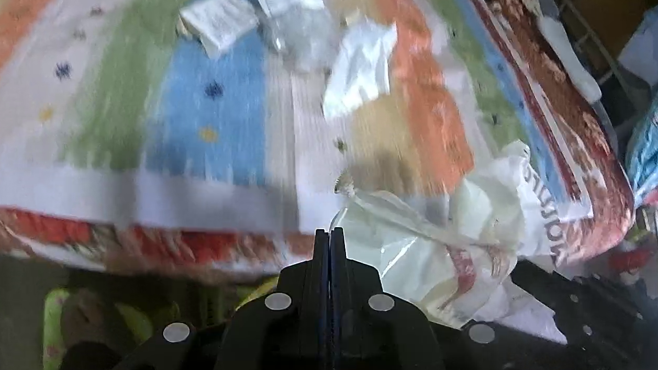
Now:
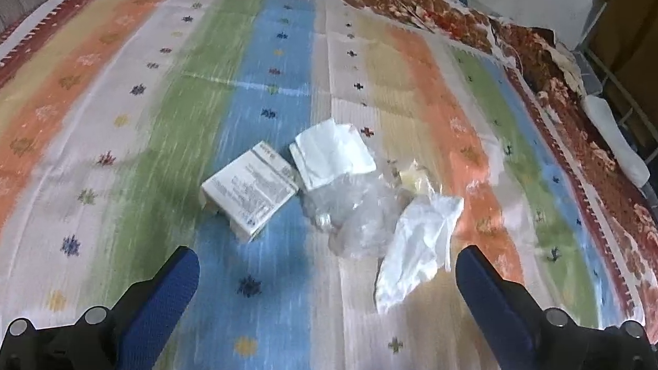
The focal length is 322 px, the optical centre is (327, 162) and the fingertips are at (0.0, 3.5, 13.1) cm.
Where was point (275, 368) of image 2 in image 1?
[233, 151]
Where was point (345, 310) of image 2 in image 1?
[296, 111]
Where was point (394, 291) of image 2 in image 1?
[339, 103]
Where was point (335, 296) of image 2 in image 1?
[287, 100]
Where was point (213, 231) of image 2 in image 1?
[187, 51]
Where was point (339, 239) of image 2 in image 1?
[291, 57]
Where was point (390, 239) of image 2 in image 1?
[335, 59]
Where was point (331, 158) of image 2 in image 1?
out of view
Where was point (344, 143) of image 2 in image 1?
out of view
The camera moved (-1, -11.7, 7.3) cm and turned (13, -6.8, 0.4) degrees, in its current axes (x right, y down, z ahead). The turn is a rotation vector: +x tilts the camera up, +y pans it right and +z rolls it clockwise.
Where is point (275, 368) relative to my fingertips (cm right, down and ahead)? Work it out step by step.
Same point in image 1: (233, 151)
Lens distortion: too large to triangulate
Depth ~ 23.5 cm
Right of the camera ~ -4.5 cm
Down from the camera ~ 17.8 cm
Offset = (right, down, depth) - fingertips = (-4.5, 17.8, 23.5) - (0.0, 3.5, 13.1) = (-4.5, 14.3, 10.4) cm
Would closing now pinch that exact spot? no
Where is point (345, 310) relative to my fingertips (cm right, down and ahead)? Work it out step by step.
Same point in image 1: (296, 111)
Lens distortion: too large to triangulate
Depth ~ 28.7 cm
Right of the camera ~ 1.7 cm
Down from the camera ~ 14.3 cm
Offset = (right, down, depth) - fingertips = (1.7, 14.3, 28.7) - (0.0, 3.5, 13.1) = (1.7, 10.8, 15.6) cm
Would closing now pinch that exact spot? no
